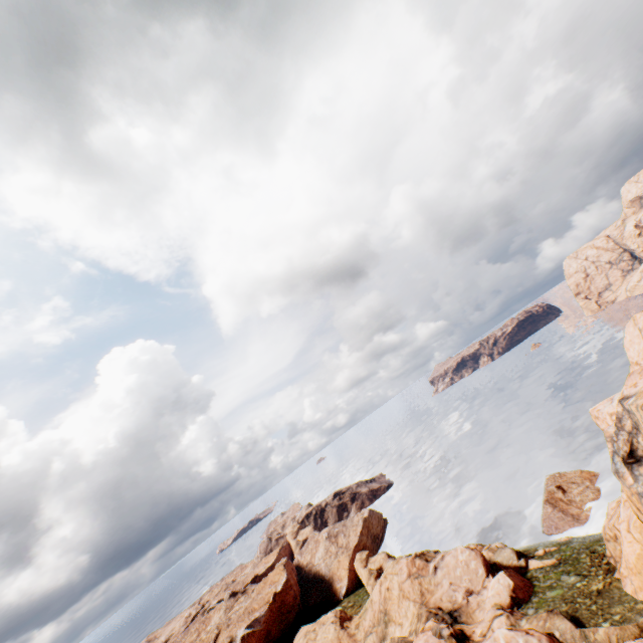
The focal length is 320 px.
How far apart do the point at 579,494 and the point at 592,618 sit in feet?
90.9

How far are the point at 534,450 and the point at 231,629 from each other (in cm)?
7076

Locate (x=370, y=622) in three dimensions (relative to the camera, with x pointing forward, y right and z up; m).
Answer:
(43.69, 6.62, -40.89)

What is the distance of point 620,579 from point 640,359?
2730 cm

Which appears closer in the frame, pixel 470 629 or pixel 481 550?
pixel 470 629

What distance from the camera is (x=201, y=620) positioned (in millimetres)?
77812

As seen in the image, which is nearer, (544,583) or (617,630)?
(617,630)

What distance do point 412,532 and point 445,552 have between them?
34.6m

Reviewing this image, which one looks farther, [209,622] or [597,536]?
[209,622]

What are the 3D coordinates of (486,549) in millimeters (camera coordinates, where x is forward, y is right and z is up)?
(47000, 24161, -33267)

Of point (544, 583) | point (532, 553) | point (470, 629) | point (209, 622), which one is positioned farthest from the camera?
point (209, 622)

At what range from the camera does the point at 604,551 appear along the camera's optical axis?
121ft

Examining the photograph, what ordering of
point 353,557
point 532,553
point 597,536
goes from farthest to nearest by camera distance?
point 353,557 → point 532,553 → point 597,536

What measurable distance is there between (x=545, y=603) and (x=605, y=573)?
692 centimetres

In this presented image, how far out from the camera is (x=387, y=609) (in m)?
42.7

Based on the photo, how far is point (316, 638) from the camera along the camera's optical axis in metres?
46.8

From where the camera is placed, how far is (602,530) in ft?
117

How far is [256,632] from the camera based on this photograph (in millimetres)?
55000

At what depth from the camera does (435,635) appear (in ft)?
109

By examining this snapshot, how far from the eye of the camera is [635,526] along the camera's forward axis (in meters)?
28.6

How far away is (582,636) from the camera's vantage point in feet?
85.4

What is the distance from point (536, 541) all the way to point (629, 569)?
73.5 ft

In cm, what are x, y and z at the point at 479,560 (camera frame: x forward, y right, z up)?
(4141, 2038, -3073)
